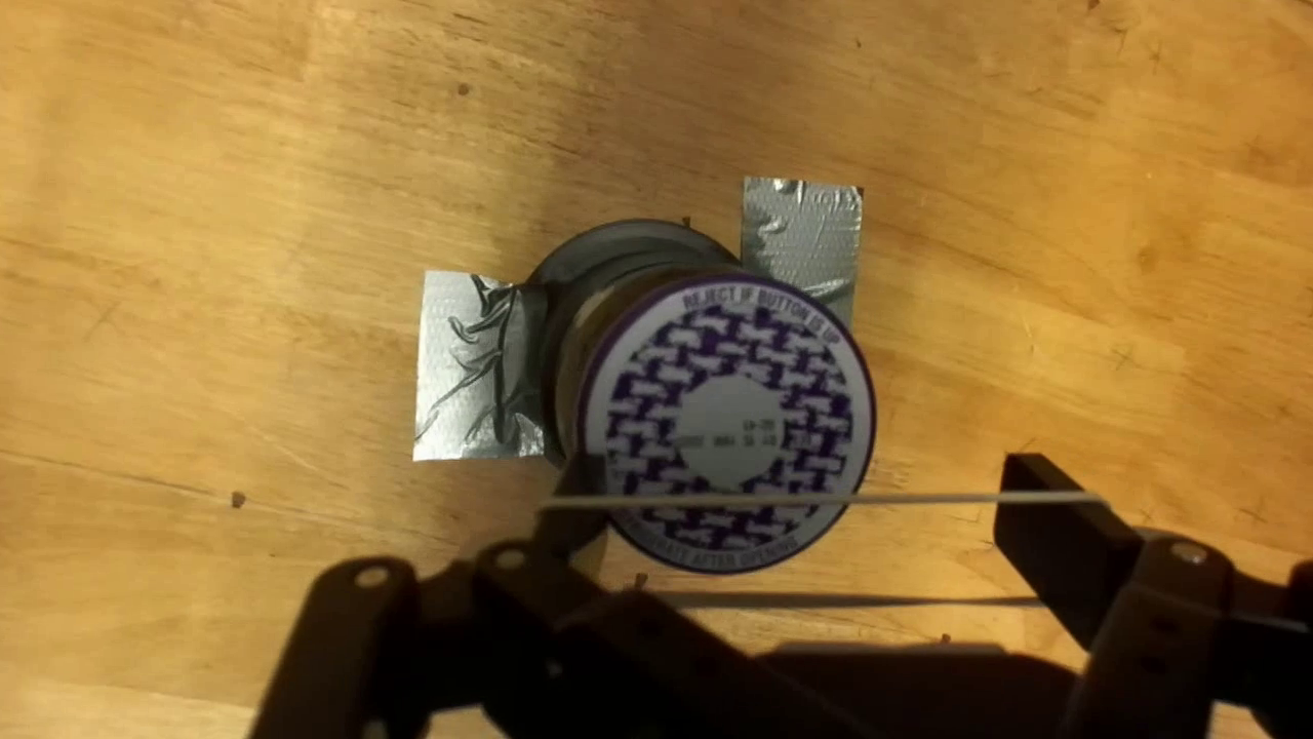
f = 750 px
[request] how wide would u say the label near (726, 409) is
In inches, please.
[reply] I'd estimate 2 in.
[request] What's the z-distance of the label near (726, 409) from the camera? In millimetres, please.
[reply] The camera is 157 mm from the label near (726, 409).
